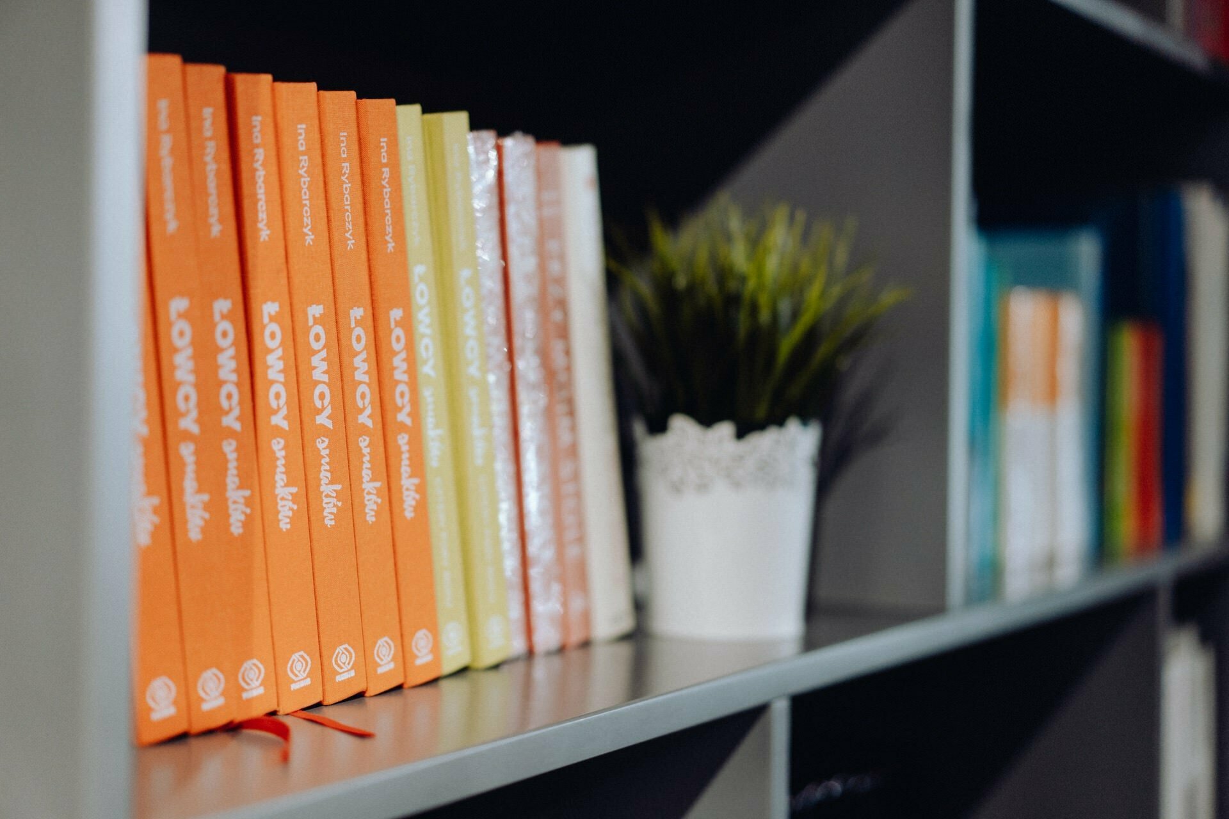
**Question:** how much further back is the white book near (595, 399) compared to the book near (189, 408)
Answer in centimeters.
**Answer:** 19.1 cm

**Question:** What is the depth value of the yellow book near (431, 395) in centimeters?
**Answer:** 70.4 cm

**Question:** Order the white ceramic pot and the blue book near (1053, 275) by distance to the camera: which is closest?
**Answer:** The white ceramic pot

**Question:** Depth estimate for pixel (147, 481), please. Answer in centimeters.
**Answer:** 59.1 cm

